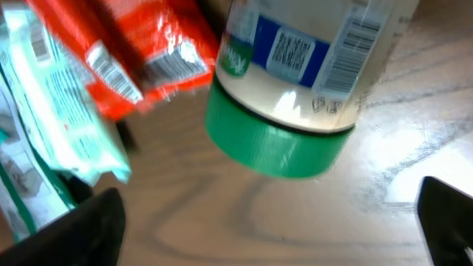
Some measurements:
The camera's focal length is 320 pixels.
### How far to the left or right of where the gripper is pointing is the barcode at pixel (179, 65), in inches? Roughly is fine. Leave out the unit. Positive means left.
2

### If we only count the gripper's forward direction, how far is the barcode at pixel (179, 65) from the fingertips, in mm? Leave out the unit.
85

